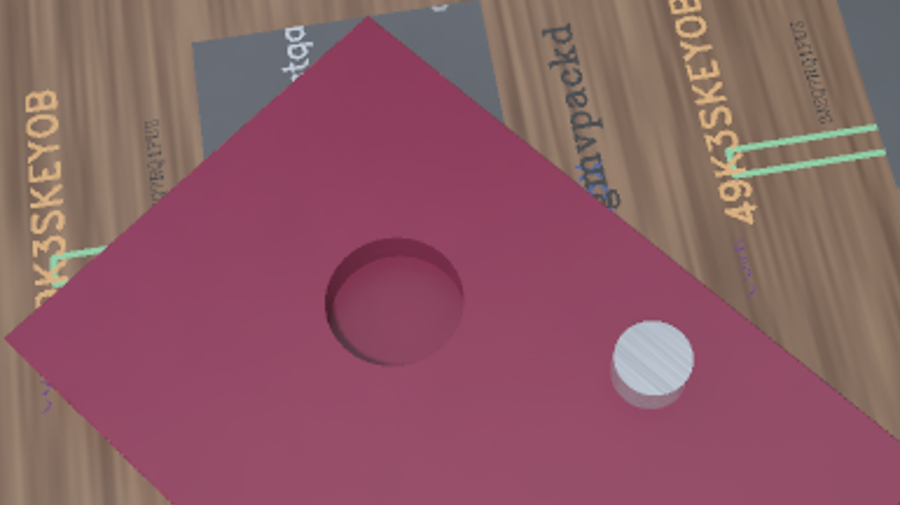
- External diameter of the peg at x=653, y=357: 18mm
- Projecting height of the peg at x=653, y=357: 10mm
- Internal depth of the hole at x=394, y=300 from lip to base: 11mm
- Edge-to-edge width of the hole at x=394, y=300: 32mm
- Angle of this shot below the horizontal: 65°
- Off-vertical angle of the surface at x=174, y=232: 90°
